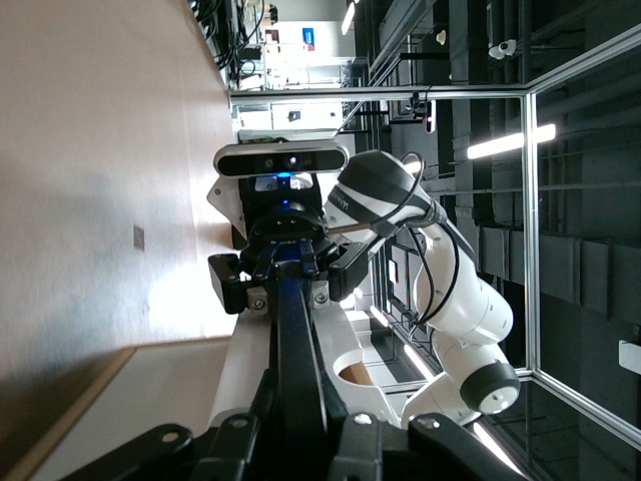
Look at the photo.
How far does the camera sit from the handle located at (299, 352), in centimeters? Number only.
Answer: 14.4
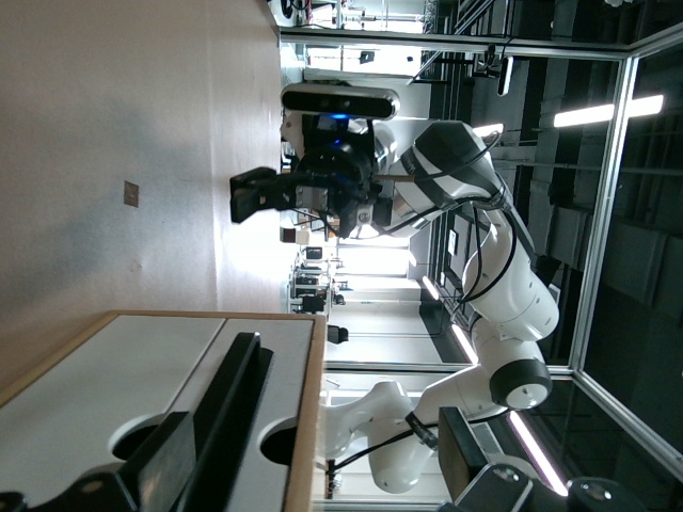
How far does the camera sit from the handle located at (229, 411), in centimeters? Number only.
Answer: 22.6
